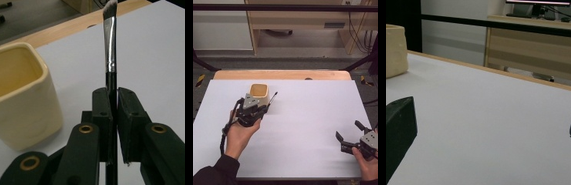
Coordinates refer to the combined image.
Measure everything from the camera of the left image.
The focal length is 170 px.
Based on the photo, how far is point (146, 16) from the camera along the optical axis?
464mm

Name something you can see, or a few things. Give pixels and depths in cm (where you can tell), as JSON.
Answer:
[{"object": "makeup brush", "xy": [109, 49]}, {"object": "cream cup", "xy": [8, 99], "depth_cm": 15.6}]

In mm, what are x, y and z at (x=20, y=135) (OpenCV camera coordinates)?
(-86, 51, 203)

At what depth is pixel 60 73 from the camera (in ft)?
1.070

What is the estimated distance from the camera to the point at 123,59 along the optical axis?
35.0 cm

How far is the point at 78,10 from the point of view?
179.4cm

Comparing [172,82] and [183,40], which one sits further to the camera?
[183,40]

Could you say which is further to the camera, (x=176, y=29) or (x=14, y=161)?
(x=176, y=29)

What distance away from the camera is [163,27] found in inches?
16.74

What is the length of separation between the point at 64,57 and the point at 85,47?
0.055 m

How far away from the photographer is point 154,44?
0.383 meters

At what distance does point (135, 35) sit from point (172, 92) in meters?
0.179

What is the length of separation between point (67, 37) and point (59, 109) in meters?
0.231

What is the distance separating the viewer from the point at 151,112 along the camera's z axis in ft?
0.880

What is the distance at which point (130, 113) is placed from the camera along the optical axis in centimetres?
7.8

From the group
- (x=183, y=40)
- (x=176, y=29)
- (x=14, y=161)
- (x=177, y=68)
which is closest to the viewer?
(x=14, y=161)

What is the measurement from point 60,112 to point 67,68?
12.5 cm

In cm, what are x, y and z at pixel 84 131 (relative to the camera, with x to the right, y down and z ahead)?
(-0.3, 1.6, 7.0)
